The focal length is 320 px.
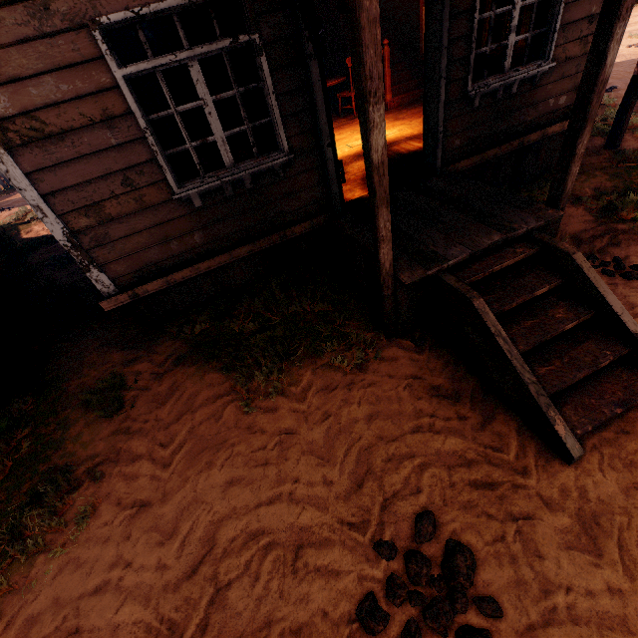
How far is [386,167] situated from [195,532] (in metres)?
3.25

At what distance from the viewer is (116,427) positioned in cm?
348

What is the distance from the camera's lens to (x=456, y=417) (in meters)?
3.07

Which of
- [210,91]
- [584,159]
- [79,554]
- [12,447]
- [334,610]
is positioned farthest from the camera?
[210,91]

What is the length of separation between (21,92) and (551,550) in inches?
219

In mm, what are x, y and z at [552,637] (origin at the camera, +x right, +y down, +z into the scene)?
(1437, 1958, 1961)

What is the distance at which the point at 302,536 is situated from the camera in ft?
8.20

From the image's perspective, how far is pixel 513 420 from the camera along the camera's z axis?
2938mm

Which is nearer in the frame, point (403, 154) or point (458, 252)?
point (458, 252)

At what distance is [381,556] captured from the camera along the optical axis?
2340 mm

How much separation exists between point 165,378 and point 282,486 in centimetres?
205

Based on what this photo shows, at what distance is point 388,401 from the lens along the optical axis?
126 inches

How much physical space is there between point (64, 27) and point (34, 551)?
14.3ft

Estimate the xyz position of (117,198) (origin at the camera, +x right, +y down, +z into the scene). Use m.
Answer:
(-2.20, -1.31, 3.47)

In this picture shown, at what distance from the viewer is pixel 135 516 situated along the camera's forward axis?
2.75 meters

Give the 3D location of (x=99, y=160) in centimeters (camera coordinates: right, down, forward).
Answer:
(-222, -160, 323)

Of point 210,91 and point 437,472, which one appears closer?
point 437,472

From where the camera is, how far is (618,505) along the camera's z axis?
2346mm

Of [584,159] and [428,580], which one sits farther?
[584,159]

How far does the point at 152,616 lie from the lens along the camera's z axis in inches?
88.4

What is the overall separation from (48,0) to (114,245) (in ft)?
6.79

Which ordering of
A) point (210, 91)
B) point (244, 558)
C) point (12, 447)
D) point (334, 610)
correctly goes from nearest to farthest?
point (334, 610) → point (244, 558) → point (12, 447) → point (210, 91)

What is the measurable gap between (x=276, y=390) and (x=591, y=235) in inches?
195
